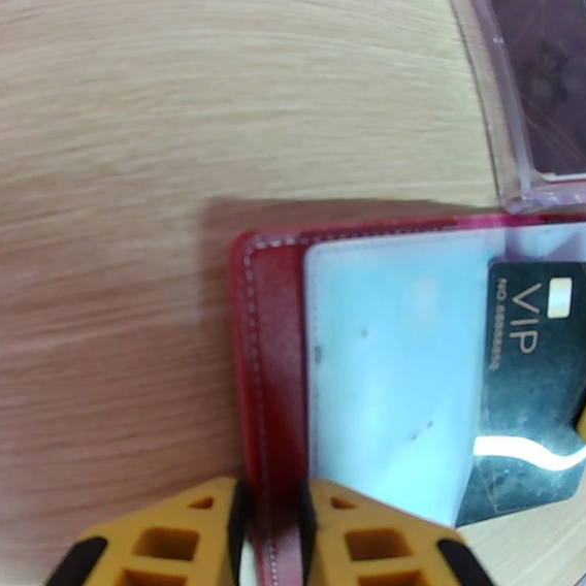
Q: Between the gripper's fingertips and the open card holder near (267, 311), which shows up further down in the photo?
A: the gripper's fingertips
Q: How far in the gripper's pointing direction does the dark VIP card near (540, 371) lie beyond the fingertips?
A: approximately 2.1 centimeters
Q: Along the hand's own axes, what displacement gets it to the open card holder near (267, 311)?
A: left 0.2 centimeters, up 4.1 centimeters and forward 1.3 centimeters
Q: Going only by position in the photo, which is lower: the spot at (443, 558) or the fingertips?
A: the spot at (443, 558)
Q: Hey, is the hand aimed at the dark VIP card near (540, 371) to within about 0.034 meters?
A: no
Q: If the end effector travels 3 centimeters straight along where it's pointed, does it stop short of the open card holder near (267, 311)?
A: no
